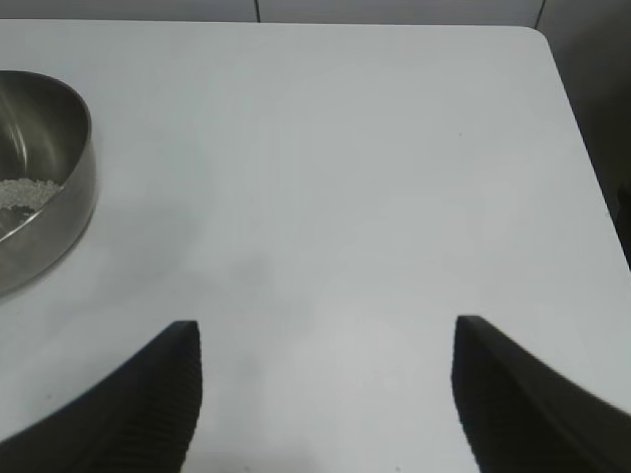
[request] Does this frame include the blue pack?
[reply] Nope.
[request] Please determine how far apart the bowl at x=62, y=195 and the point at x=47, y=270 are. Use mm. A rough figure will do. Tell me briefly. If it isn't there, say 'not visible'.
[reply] roughly 75 millimetres
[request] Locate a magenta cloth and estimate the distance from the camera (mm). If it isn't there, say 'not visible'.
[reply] not visible
